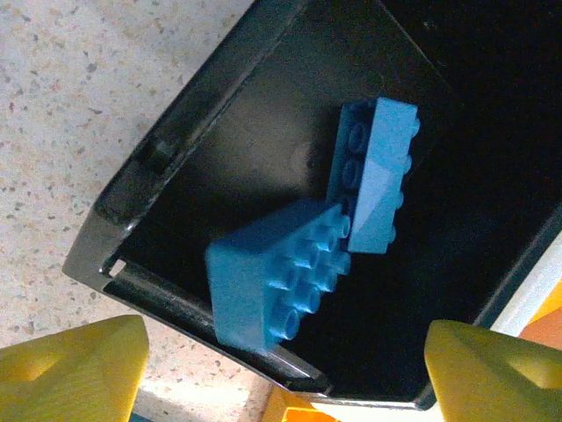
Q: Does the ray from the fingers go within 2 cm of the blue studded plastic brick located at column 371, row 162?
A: nope
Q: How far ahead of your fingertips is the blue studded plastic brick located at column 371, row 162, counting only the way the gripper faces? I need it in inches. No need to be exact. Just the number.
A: 3
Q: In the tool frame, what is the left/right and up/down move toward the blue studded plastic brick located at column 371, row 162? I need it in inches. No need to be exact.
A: right 1 / up 1
